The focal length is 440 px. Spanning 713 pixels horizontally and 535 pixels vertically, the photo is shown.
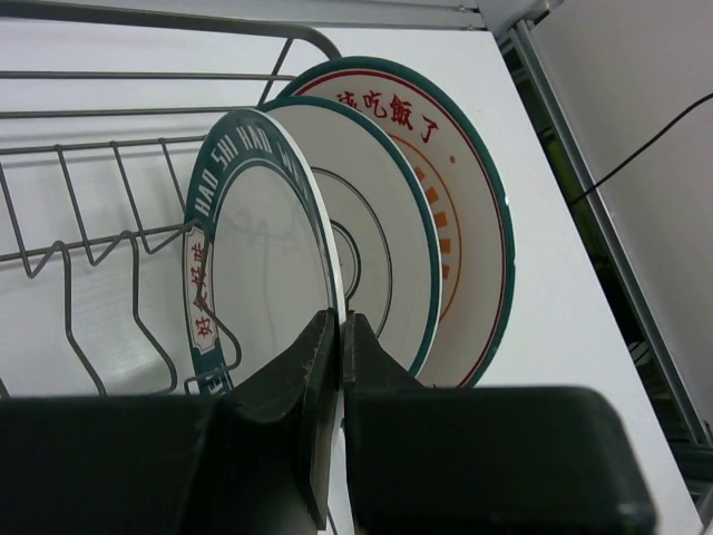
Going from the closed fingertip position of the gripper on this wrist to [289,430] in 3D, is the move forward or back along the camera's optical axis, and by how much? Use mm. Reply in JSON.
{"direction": "back", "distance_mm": 94}

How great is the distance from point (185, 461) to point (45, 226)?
0.30 meters

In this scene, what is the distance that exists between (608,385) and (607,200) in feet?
1.18

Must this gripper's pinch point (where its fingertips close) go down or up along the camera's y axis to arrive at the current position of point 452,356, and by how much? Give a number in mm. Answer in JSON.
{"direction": "down", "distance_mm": 23}

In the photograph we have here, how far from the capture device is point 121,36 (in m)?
0.32

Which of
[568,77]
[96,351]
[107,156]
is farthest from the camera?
[568,77]

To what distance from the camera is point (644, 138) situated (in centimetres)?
67.4

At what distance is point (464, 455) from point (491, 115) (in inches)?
22.17

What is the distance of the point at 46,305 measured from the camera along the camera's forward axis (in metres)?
0.26

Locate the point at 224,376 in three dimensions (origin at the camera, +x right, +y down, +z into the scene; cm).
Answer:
(-7.7, 6.1, 24.8)

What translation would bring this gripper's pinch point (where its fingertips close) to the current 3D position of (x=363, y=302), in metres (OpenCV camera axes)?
(0.008, -0.001, 0.071)

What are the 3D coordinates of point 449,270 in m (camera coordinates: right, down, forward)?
(0.042, 0.001, 0.208)

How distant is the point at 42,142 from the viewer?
0.902ft

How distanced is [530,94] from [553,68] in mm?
53

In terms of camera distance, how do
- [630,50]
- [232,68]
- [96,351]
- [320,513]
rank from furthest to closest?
[630,50] → [232,68] → [96,351] → [320,513]

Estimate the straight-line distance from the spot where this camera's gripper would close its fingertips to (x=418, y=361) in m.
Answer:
0.07

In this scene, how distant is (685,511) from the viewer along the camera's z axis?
0.54m

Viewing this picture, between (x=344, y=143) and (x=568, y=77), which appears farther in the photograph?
(x=568, y=77)

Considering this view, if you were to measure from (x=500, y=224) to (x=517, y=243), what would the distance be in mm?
330

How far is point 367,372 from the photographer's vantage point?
0.09 meters

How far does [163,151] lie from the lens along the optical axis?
1.019 feet

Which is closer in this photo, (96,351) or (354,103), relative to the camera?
(354,103)

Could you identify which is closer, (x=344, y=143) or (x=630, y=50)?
(x=344, y=143)

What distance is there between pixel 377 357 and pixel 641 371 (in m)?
0.82

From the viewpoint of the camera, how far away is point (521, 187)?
528 mm

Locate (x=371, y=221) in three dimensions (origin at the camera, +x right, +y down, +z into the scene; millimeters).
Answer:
(5, -23, 212)

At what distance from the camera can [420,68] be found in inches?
19.15
